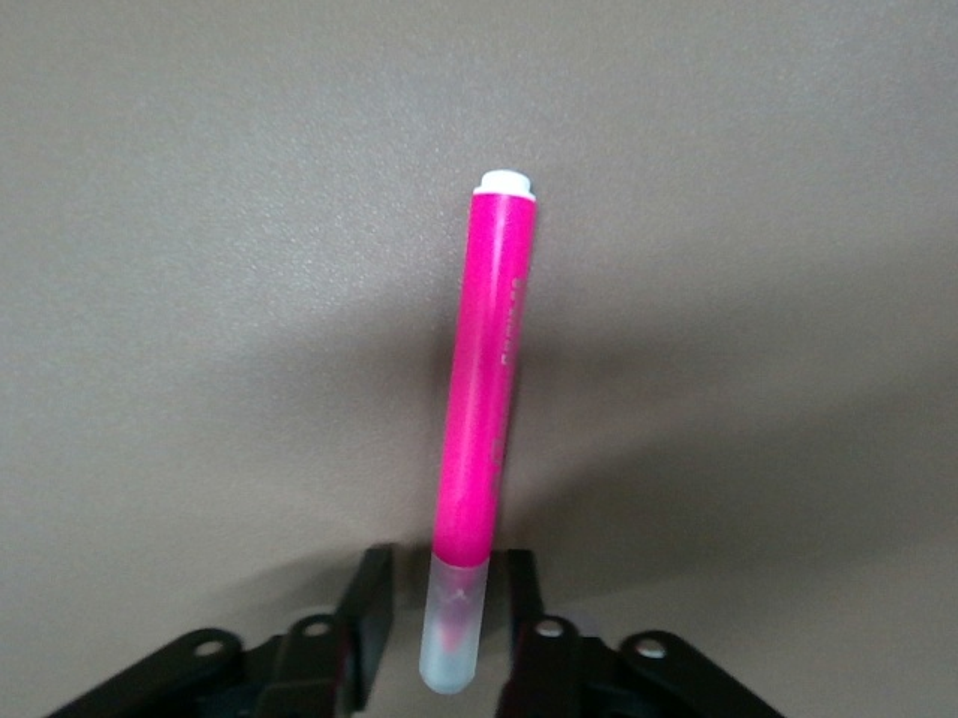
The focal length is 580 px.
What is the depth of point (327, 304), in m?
0.14
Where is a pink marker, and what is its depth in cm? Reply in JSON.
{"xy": [503, 202], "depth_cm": 12.8}
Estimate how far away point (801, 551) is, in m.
0.16
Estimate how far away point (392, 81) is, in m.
0.14
